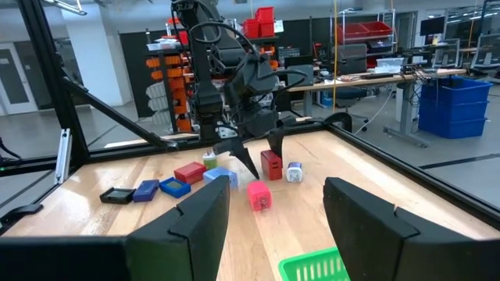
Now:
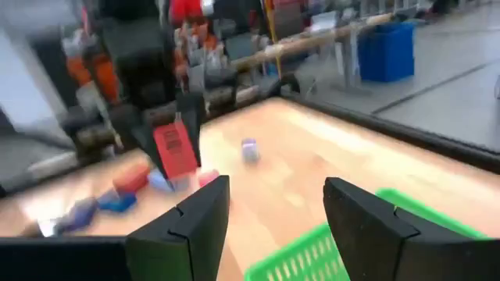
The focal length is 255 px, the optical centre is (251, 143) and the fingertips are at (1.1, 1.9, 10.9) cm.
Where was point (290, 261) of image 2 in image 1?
[316, 265]
